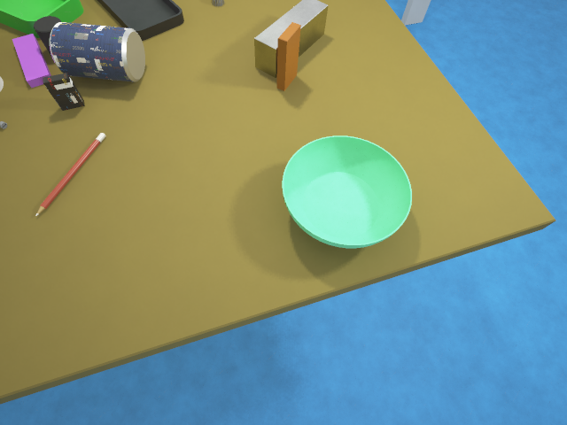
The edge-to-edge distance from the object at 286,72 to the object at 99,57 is 8.4 inches.
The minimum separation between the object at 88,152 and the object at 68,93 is 2.7 inches.
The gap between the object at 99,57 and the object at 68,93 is 1.1 inches.
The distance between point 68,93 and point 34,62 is 4.6 inches.
